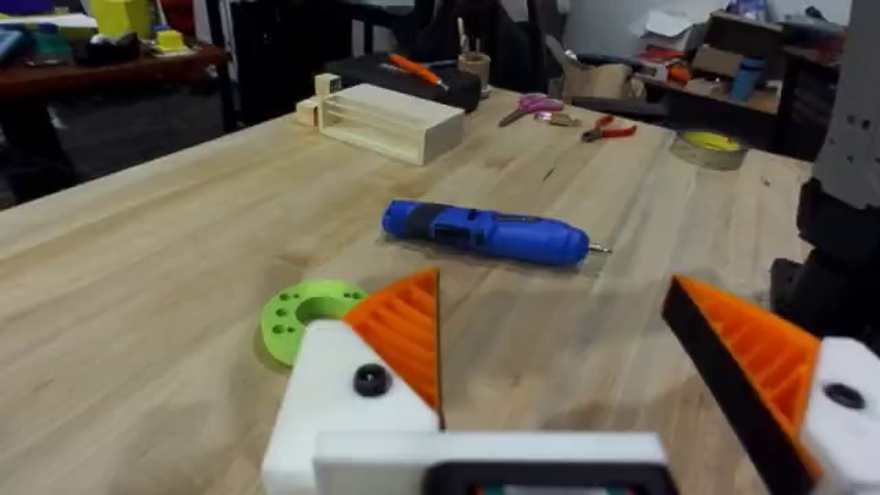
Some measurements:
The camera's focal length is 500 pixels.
Longest side of the wooden block near <380, 118> — how long? Report lengths in millimetres.
Probably 213 millimetres.
From where this photo was taken, how far away is the wooden block near <380, 118>? Report lengths in millimetres.
It's roughly 698 millimetres from the lens.
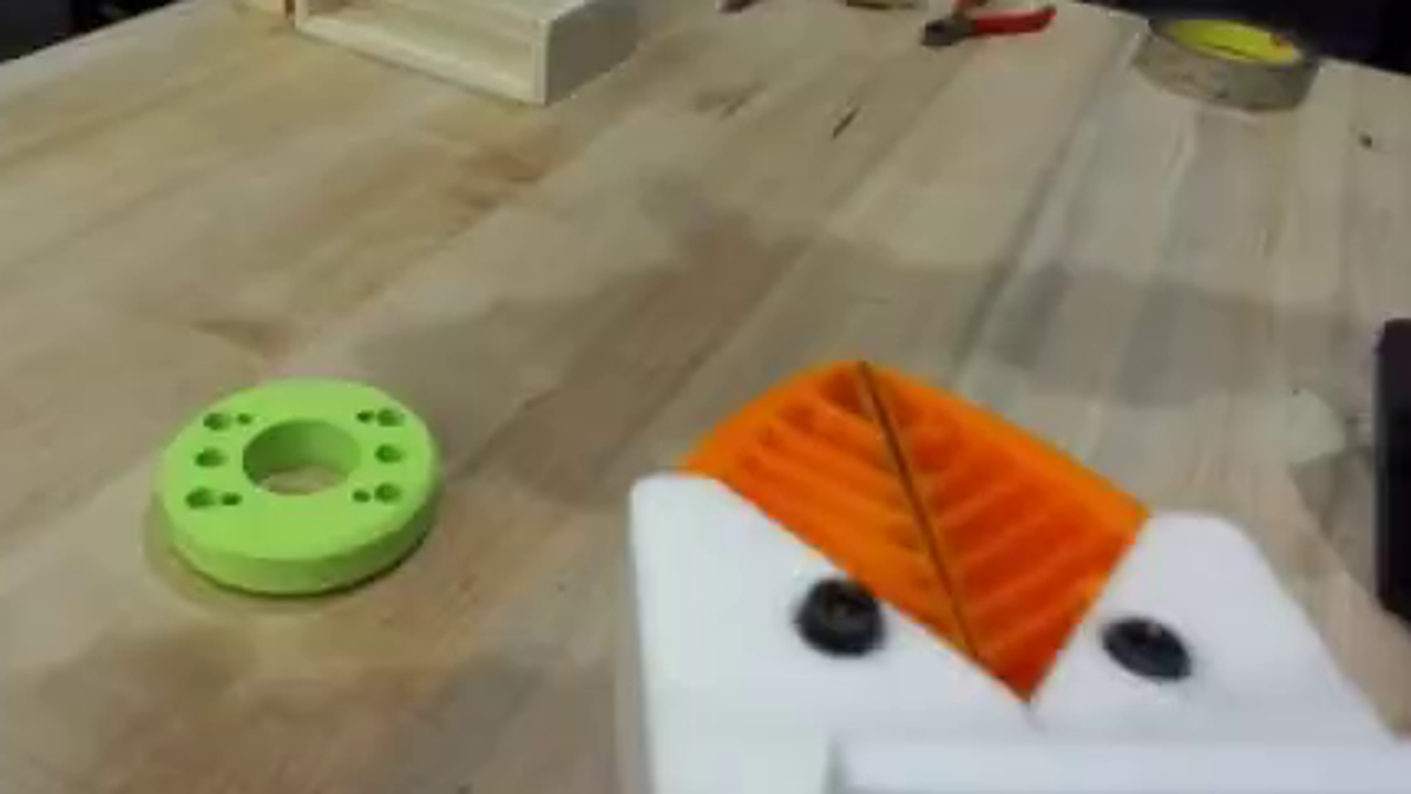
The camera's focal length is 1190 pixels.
From where this photo was taken, how far away is the wooden block near <500, 14>? Report lengths in millimetres.
It's roughly 672 millimetres from the lens.
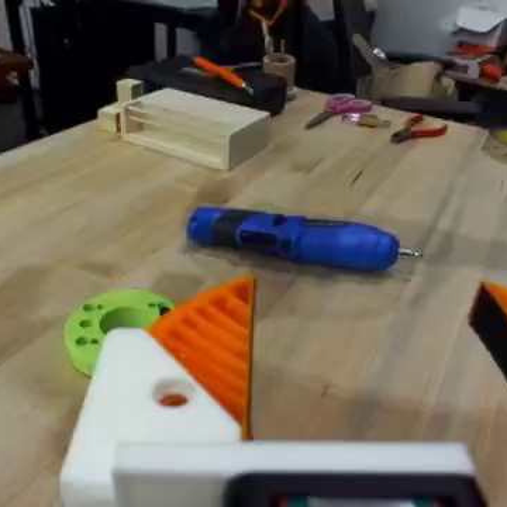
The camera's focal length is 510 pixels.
From where this photo was taken, how far away is the bright green disc? Report lengths in millimetres.
It's roughly 405 millimetres from the lens.
